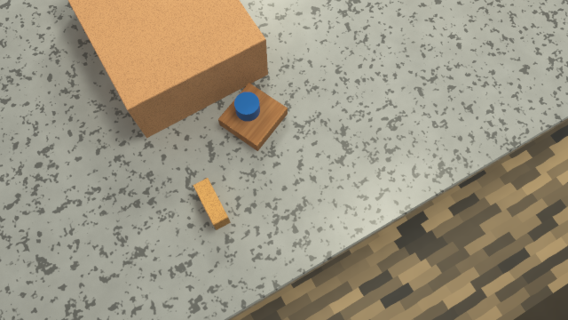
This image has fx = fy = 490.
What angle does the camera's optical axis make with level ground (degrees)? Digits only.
70
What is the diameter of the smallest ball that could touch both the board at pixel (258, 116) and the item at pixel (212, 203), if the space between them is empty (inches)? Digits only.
2.7
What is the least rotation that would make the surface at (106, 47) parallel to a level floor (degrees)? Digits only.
0
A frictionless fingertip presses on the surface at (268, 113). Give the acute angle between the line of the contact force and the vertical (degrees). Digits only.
0
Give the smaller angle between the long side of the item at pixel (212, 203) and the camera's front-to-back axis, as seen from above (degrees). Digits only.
29
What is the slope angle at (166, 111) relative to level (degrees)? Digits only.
90
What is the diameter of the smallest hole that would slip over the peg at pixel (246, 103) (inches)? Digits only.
1.2
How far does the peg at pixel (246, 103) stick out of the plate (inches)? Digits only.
0.8
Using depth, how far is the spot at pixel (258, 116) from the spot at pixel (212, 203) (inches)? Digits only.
5.0
